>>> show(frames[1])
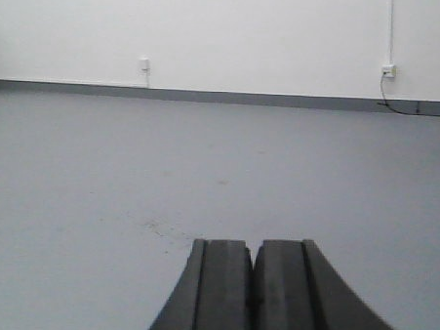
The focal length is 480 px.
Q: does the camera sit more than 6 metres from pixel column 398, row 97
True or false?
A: False
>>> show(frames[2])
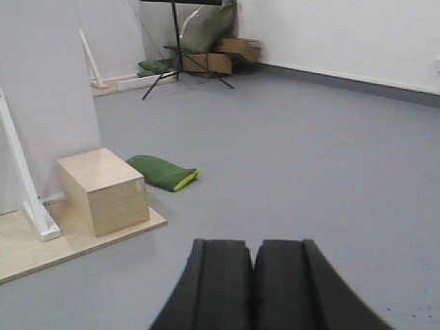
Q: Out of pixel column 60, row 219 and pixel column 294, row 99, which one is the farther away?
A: pixel column 294, row 99
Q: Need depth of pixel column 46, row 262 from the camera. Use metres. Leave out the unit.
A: 1.85
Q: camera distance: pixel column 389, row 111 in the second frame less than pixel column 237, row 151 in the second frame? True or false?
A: False
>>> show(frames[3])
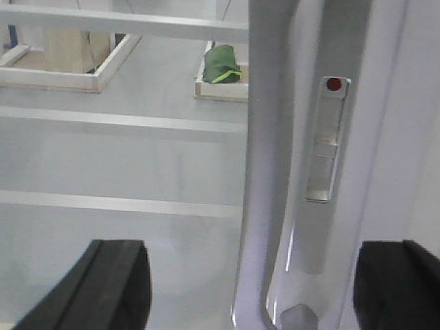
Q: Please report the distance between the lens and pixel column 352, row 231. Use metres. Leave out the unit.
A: 0.32
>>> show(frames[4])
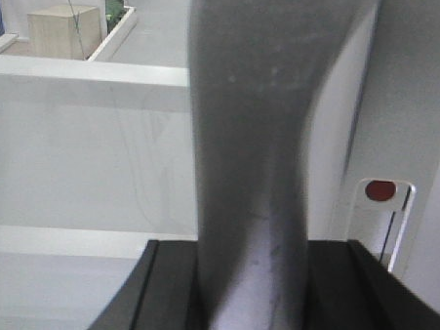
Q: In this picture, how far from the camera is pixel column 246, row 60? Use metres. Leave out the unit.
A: 0.07
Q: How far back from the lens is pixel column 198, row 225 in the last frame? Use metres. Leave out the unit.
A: 0.09
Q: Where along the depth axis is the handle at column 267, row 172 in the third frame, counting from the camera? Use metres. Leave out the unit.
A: 0.26
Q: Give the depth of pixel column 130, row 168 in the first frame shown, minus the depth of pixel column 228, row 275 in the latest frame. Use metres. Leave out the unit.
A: 2.63
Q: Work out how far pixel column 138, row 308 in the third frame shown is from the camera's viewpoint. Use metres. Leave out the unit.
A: 0.11
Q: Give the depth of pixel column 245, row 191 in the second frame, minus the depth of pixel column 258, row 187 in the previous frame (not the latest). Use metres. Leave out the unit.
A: 2.05
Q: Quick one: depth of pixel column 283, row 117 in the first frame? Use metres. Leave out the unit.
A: 3.37
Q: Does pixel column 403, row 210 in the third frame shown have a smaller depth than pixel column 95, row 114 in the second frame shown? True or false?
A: True
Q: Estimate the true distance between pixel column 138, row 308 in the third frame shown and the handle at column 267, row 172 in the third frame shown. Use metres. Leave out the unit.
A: 0.16
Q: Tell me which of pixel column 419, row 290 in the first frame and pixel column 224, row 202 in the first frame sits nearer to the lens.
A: pixel column 419, row 290 in the first frame
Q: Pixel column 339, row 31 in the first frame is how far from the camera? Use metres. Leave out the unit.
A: 3.26
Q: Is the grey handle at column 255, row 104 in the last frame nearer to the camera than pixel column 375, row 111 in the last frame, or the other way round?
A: grey handle at column 255, row 104 in the last frame
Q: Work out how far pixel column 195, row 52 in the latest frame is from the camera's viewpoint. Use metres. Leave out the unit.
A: 0.07
